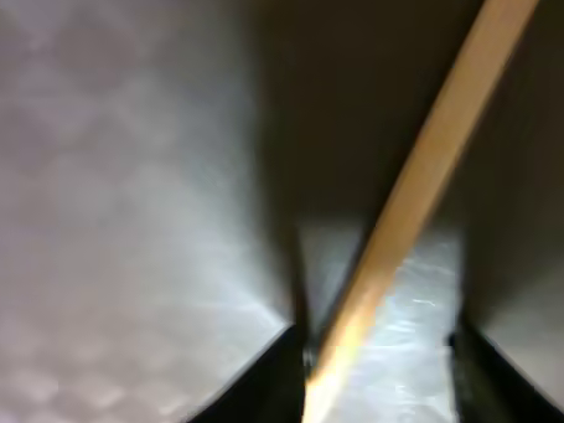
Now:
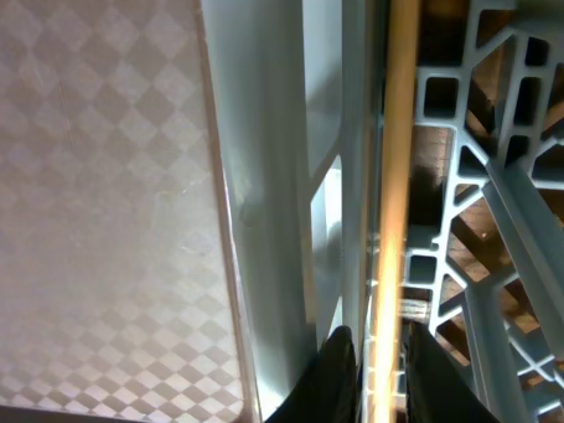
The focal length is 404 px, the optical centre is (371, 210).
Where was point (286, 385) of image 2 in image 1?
moved
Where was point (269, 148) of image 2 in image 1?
moved
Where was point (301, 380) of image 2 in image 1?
on the gripper
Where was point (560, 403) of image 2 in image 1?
out of view
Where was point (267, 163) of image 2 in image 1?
moved
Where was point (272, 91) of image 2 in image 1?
moved
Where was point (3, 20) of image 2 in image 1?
out of view
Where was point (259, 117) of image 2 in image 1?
moved
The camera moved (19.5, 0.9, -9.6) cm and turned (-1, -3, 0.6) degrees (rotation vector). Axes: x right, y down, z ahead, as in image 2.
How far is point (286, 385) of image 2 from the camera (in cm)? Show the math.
In image 1: it moved, so can't triangulate
Depth by eye ≈ 7.3 cm
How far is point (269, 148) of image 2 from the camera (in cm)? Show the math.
In image 1: it moved, so can't triangulate
Depth by eye ≈ 5.6 cm
